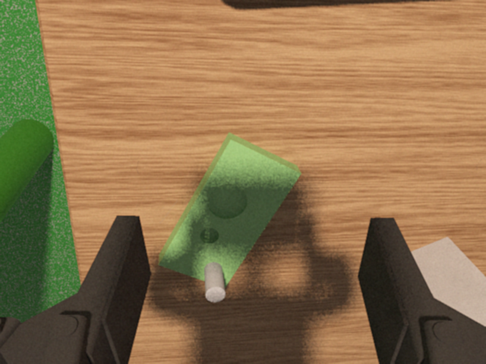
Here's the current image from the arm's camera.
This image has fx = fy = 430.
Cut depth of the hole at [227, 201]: 0.3 cm
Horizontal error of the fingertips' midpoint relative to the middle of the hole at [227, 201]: 6.2 cm
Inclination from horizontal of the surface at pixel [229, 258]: 0°
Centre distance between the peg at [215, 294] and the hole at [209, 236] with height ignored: 2.7 cm
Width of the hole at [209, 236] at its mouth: 1.2 cm
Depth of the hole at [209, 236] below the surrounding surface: 0.5 cm
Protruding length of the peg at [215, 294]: 2.5 cm
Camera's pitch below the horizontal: 62°
